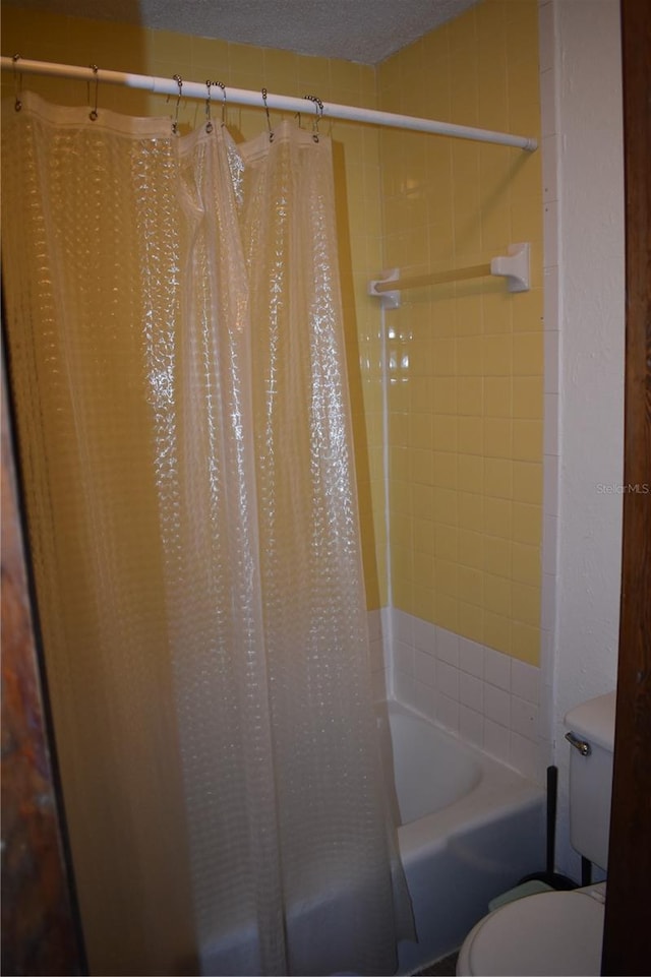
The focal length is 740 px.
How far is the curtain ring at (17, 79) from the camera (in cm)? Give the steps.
Opposite edges: (15, 53), (19, 112)
Real span: about 10.1 cm
Span in pixels = sqrt((19 - 15)^2 + (112 - 53)^2) = 59 px
Depth = focal length * real span / span in pixels = 740 * 10.1 / 59 = 126.7 cm
